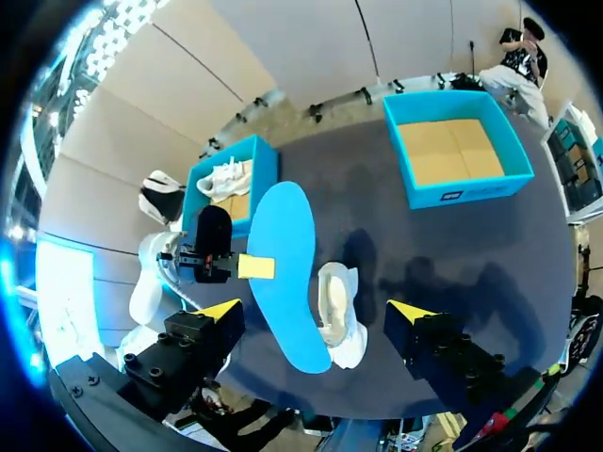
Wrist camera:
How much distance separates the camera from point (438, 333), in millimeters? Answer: about 64 millimeters
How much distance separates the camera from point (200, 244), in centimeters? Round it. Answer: about 24 centimeters
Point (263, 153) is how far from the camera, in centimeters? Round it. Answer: about 59 centimeters
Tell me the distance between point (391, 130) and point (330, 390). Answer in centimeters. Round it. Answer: about 79 centimeters
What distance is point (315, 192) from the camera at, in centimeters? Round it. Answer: about 61 centimeters
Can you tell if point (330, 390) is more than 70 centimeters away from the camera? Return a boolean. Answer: false
